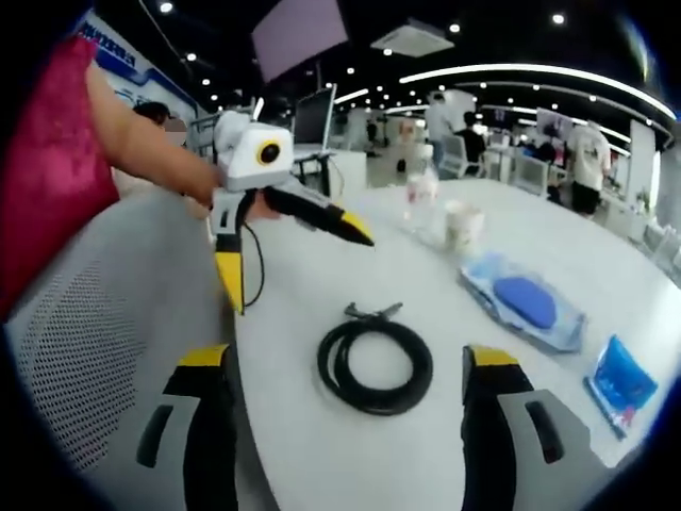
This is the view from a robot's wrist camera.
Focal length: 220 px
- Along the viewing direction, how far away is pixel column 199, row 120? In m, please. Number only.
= 3.184
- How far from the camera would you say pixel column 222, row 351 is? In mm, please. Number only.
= 91
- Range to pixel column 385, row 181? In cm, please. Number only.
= 413.8
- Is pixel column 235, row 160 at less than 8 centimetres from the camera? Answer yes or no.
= No.
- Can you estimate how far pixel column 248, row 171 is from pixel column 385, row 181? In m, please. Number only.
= 4.225
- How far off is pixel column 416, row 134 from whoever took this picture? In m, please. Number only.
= 4.398
